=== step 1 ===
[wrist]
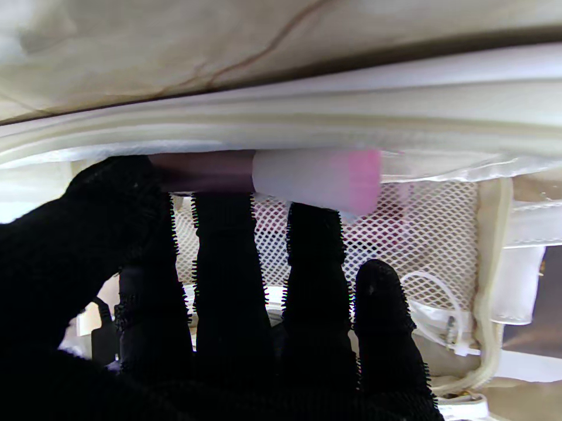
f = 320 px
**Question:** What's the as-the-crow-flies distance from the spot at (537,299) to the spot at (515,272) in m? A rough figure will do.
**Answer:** 0.34

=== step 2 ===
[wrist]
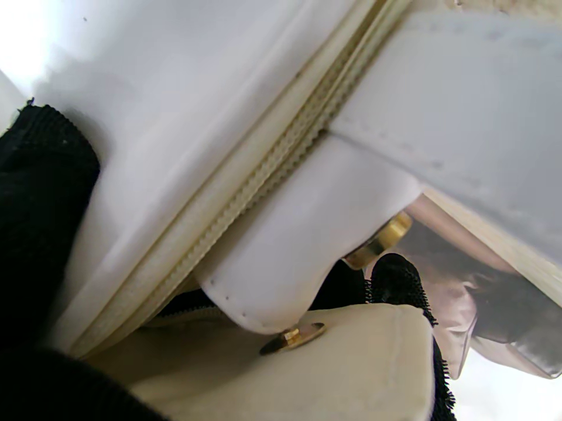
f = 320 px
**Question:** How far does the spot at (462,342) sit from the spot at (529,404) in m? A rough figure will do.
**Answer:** 0.14

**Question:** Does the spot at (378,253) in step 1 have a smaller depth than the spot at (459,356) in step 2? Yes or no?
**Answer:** yes

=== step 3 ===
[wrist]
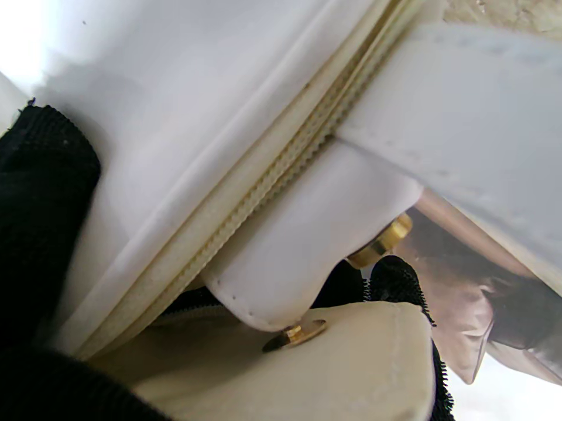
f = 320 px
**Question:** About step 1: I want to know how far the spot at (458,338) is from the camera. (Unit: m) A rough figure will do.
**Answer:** 0.16

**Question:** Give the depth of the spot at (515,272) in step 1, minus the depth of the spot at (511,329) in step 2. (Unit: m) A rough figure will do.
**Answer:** -0.31

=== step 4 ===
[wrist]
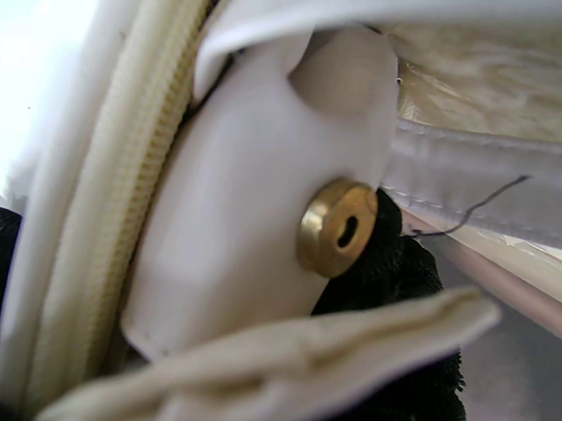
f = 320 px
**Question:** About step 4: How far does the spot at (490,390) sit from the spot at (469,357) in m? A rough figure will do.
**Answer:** 0.04

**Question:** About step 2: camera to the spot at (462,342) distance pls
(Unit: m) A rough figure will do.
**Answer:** 0.48

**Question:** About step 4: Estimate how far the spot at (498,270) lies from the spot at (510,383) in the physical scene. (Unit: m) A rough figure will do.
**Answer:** 0.13

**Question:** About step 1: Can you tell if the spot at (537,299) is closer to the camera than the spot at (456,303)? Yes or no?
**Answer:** no

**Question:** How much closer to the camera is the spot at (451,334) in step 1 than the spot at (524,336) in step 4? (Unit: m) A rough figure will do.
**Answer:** 0.22

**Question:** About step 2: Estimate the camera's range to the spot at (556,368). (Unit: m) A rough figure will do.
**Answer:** 0.49

